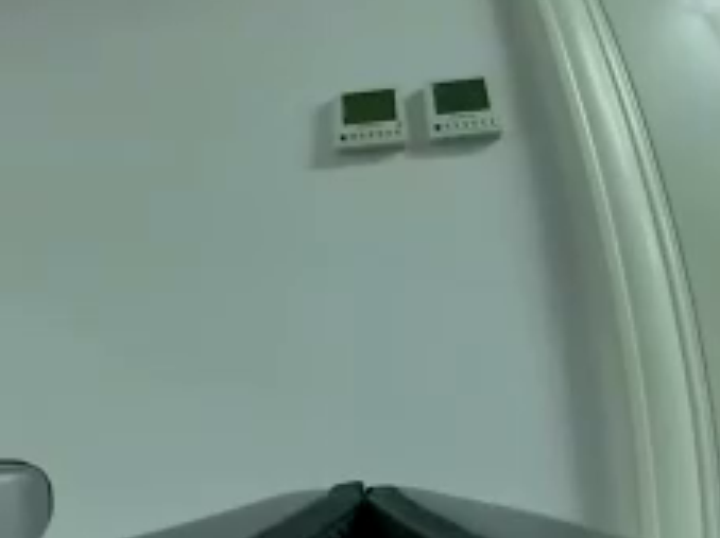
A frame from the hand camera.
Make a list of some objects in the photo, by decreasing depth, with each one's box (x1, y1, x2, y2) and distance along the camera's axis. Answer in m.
1. white thermostat: [335, 89, 405, 153]; 0.584 m
2. white thermostat: [430, 76, 500, 143]; 0.573 m

